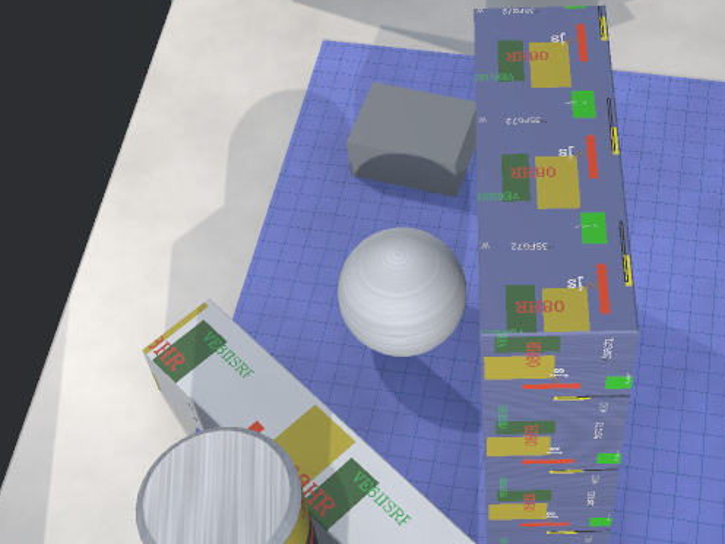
From the lens, the ball at <402, 291> is about 65.3cm away.
Of the block at <412, 139> and the box at <328, 459>, nearest the camera position is the box.
Looking through the camera, the spot at <208, 364> is about 66.3cm away.
In camera coordinates, the can at <230, 522> has a depth of 52.5cm.
The camera is separated from the spot at <401, 530> by 60.3cm.
distance from the block at <412, 139> to the ball at <402, 291> is roughly 12.9cm
